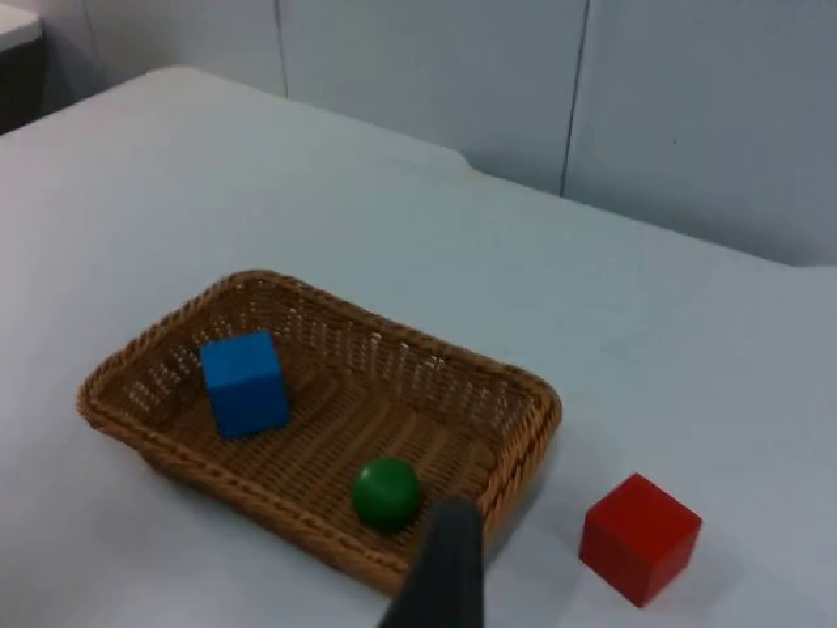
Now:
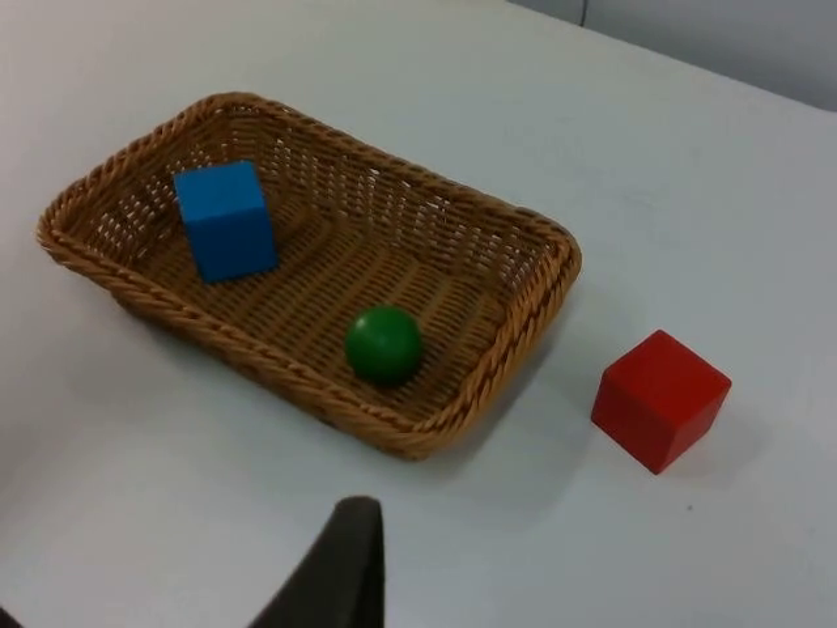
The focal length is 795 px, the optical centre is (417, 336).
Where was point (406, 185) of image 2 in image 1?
[404, 346]
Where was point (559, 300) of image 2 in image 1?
[542, 448]
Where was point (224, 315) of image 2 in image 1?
[241, 470]
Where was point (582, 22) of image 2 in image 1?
[562, 191]
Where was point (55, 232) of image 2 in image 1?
[93, 401]
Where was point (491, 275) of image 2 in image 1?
[483, 424]
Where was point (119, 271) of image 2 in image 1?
[150, 435]
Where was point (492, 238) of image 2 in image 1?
[482, 392]
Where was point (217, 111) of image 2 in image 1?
[238, 287]
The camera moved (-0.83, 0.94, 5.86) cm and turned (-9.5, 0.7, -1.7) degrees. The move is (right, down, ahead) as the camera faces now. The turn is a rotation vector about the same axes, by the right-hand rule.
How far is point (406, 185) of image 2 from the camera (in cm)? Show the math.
Same point in image 1: (404, 346)
Lens distortion: small
With the camera's turn undone = (404, 346) rotated by (9.5, -0.7, 1.7) degrees = (396, 213)
Disparity in y = 213 - 185 = 28 px
Pixels from centre = 213 - 336 = -123 px
Depth = (focal length * move down - pixels from centre * move ahead) / disparity = (795 * 0.94 - (-123) * 5.86) / 28 = (747.3 - (-720.78)) / 28 = 1468.08 / 28 = 52.4 cm
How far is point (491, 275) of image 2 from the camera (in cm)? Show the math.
Same point in image 1: (483, 424)
Lens distortion: small
With the camera's turn undone = (483, 424) rotated by (9.5, -0.7, 1.7) degrees = (472, 294)
Disparity in x = 472 - 491 = -19 px
Pixels from centre = 472 - 417 = 55 px
Depth = (focal length * move right - pixels from centre * move ahead) / disparity = (795 * (-0.83) - 55 * 5.86) / (-19) = (-659.85 - 322.3) / (-19) = -982.15 / (-19) = 51.7 cm
